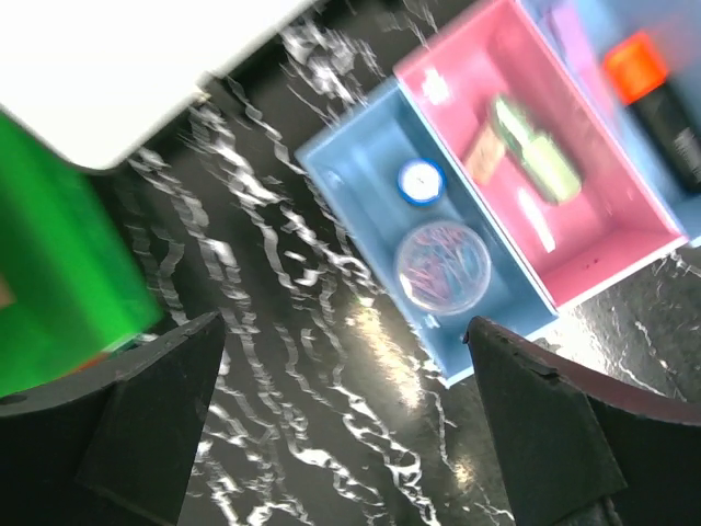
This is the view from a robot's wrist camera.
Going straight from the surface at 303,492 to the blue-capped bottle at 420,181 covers 28.1cm.
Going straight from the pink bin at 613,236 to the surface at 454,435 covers 18.8cm.
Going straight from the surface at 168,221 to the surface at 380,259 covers 19.8cm.
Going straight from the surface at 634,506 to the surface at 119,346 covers 40.6cm.
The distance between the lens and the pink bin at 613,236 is 28.4cm.
